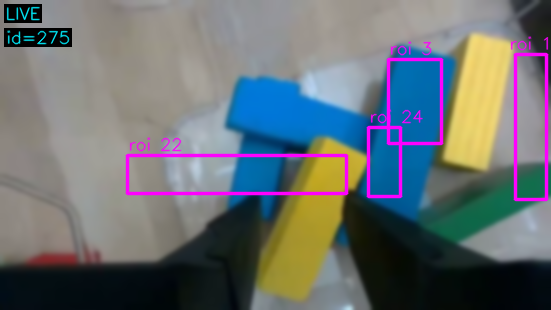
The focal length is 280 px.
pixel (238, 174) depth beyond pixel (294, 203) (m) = 0.020
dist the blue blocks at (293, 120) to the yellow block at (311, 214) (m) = 0.046
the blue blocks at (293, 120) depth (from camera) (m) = 0.138
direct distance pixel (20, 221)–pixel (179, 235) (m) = 0.102
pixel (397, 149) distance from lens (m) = 0.134
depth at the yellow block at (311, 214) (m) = 0.131
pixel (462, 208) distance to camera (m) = 0.134
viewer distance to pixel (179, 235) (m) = 0.170
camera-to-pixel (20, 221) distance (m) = 0.174
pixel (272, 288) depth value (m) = 0.133
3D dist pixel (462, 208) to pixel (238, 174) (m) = 0.113
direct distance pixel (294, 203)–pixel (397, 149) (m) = 0.056
